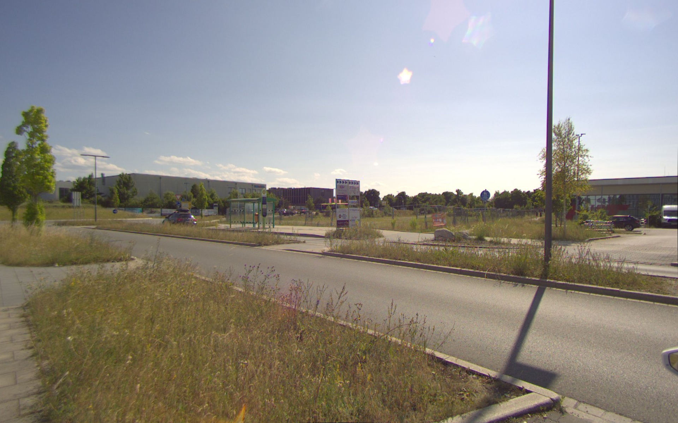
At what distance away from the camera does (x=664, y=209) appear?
42.5m

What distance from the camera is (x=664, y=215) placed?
1611 inches

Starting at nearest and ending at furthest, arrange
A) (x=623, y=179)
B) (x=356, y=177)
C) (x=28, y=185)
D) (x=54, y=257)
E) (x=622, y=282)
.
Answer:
(x=622, y=282) < (x=54, y=257) < (x=28, y=185) < (x=356, y=177) < (x=623, y=179)

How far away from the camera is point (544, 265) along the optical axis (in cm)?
758

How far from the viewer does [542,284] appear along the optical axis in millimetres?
6867

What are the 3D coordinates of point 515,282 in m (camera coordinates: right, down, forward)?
(3.54, 1.34, 7.07)

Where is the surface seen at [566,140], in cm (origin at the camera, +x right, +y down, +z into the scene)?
(1326, -418, 2047)

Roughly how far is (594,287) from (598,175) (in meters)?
56.3

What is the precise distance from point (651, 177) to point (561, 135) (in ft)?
132

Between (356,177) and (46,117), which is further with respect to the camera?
(356,177)

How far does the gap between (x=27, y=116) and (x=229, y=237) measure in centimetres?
1003

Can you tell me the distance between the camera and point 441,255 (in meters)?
9.64

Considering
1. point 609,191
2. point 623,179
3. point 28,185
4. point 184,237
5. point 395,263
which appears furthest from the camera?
point 609,191

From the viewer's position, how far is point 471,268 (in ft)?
26.6

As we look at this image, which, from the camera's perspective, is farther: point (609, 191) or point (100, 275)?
point (609, 191)

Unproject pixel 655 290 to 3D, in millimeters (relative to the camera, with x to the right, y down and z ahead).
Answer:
(5482, 1277, 6060)

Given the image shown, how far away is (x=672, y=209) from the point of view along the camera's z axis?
42078 millimetres

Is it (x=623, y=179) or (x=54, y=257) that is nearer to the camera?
(x=54, y=257)

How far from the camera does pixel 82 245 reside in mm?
10833

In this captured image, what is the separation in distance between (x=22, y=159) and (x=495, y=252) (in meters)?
19.0

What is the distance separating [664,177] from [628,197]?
6.45 meters

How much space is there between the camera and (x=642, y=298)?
19.0 ft

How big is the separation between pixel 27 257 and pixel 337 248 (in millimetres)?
9008
